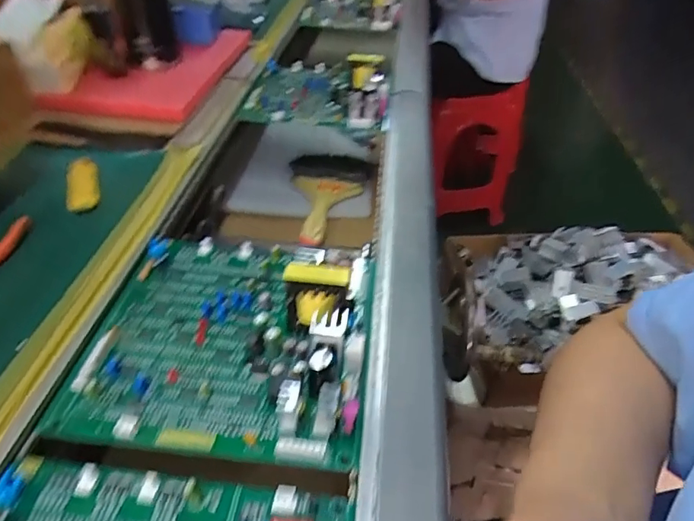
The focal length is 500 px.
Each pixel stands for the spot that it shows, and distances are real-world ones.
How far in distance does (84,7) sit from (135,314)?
20.67 inches

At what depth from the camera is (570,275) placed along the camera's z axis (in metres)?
0.634

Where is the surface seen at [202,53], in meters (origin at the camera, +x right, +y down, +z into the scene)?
(-0.203, -0.291, 0.703)

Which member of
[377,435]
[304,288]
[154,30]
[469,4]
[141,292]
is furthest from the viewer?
[469,4]

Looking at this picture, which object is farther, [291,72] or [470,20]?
[470,20]

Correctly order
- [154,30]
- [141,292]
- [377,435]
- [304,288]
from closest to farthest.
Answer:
[377,435] < [304,288] < [141,292] < [154,30]

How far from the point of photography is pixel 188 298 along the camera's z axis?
0.373 metres

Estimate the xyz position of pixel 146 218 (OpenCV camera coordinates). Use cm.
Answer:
(-17.3, -3.6, 43.0)

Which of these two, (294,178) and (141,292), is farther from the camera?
(294,178)

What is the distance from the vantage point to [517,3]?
53.36 inches

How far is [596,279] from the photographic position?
618 mm

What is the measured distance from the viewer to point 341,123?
62.2cm

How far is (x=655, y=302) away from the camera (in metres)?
0.290

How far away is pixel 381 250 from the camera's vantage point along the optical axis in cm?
41.7

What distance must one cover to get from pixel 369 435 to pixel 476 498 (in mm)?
559

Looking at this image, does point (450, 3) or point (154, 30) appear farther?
point (450, 3)

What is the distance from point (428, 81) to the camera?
5.138ft

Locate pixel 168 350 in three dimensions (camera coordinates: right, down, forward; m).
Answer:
(-0.120, 0.060, 0.334)

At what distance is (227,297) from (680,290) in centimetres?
28.9

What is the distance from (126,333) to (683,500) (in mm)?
320

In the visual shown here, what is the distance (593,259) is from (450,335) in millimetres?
322

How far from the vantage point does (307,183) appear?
2.186 feet

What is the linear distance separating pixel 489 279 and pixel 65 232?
530 millimetres
